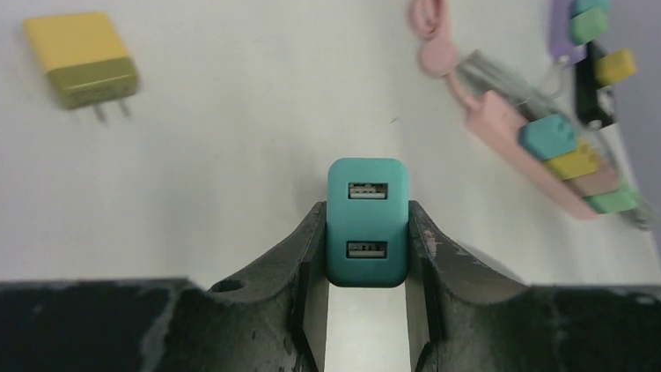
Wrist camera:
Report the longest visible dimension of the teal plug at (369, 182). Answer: approx. 3.8 centimetres
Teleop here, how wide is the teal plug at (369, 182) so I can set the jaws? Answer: approx. 2.4 centimetres
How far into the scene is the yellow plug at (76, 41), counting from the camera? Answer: approx. 20.5 centimetres
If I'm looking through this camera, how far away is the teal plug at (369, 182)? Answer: approx. 11.6 centimetres
